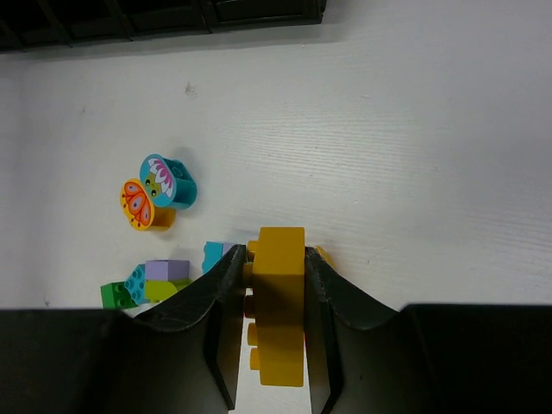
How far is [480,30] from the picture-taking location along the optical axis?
0.843 ft

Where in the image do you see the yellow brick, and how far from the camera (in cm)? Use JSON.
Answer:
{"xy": [280, 302], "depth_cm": 12.6}

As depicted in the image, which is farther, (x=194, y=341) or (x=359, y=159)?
(x=359, y=159)

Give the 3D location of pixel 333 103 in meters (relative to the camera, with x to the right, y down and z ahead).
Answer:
(0.054, -0.092, 0.305)

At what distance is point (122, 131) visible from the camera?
43.0cm

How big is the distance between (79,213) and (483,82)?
47.5cm

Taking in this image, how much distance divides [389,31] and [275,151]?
14.3 centimetres

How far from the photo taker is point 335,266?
288 millimetres

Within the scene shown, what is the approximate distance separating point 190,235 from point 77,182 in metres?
0.216

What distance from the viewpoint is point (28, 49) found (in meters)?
0.510

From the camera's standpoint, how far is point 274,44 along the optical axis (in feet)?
1.116

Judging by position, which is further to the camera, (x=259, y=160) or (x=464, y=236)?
(x=259, y=160)

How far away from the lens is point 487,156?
9.69 inches

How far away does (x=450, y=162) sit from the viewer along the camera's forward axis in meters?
0.257

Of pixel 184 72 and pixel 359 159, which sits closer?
pixel 359 159

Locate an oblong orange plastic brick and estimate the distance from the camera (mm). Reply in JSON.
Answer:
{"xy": [280, 328], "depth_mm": 131}

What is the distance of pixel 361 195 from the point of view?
11.21 inches

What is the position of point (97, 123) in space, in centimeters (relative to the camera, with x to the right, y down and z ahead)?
(-23.6, -11.0, 45.5)

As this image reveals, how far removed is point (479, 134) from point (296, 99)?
157 millimetres
